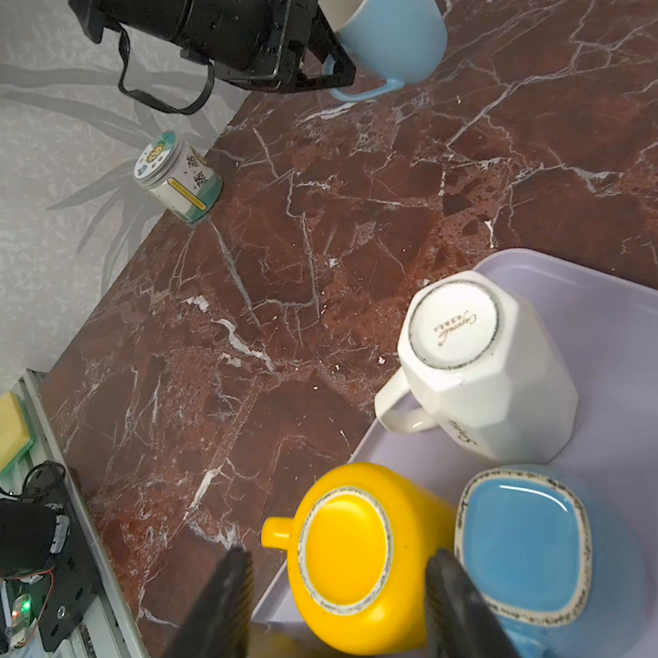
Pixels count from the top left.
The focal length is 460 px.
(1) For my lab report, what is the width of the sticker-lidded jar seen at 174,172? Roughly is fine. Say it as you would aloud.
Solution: seventy-seven millimetres
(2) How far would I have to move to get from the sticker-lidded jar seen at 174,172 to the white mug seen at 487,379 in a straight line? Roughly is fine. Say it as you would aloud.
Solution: five hundred eight millimetres
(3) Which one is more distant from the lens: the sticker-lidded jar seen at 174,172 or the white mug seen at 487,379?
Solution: the sticker-lidded jar
